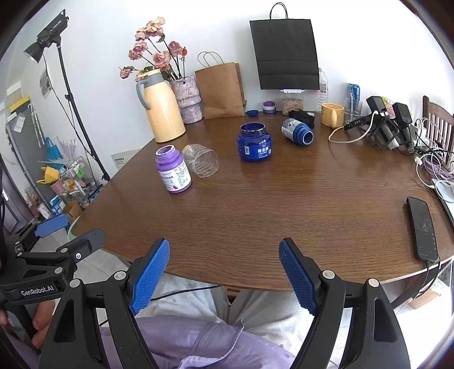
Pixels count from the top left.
Which of the yellow thermos or the purple jar seen at 172,169 could a straight wire from the camera reach only using the longer length?
the yellow thermos
With x set to the yellow thermos's center column, would img[:, x:] contain the tipped blue jar seen at 297,131's center?
yes
If they were matching objects, which would take up fewer pixels in this wrist-camera shot, the yellow thermos or the purple jar seen at 172,169?
the yellow thermos
Copying the photo's arrangement of the tipped blue jar seen at 297,131 and the yellow thermos onto a shelf, which side would the tipped blue jar seen at 297,131 occupy, right or left?
right
With y measured upward from the image's bottom edge, is the y of the yellow thermos less than the y of the purple jar seen at 172,169?
no
Making a two-panel strip of the purple jar seen at 172,169 and the upright blue jar seen at 254,142 arranged as they are in the photo, which panel goes on the left, the purple jar seen at 172,169 or the upright blue jar seen at 254,142?
the purple jar
